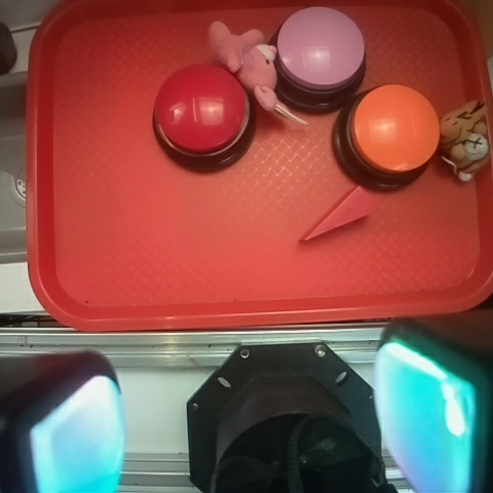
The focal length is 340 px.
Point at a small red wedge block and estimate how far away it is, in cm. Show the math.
Location: (340, 218)
Endpoints: (319, 236), (371, 193)
Size in the image = √((371 − 319)² + (236 − 193)²) = 67 px
Physical size ≈ 5.3 cm
Depth = focal length × physical size / size in the image = 340 × 5.3 / 67 = 26.9 cm
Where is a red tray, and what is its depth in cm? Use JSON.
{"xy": [147, 267], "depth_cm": 29.4}
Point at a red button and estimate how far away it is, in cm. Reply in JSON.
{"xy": [202, 108], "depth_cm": 25.9}
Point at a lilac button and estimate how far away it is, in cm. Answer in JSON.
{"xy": [320, 46], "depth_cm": 26.8}
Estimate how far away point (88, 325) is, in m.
0.283
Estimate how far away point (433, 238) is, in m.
0.298
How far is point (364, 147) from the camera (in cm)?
26.6
